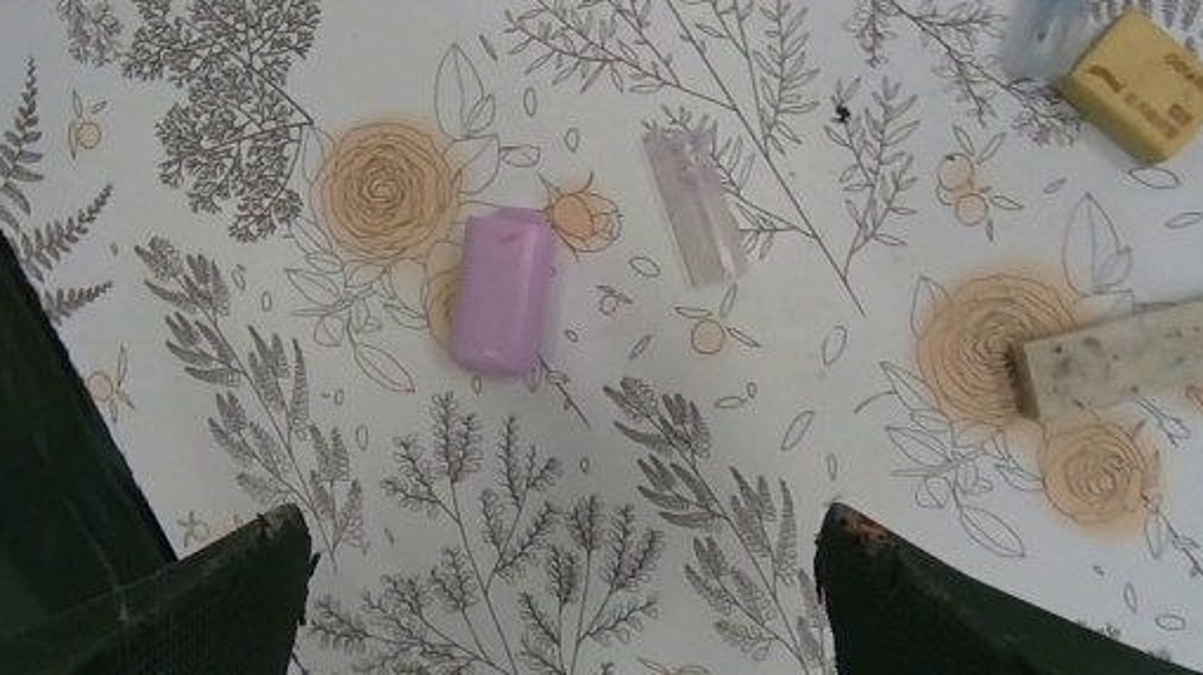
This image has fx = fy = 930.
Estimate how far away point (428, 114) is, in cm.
25.6
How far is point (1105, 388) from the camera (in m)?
0.230
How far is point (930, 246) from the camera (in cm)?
24.4
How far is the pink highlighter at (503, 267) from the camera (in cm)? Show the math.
True size ≈ 4.3 cm
Edges: (491, 371), (511, 209)
Apparent size = √((511 - 491)² + (371 - 209)²) = 163 px
Depth = focal length · true size / apparent size = 930 · 4.3 / 163 = 24.5 cm
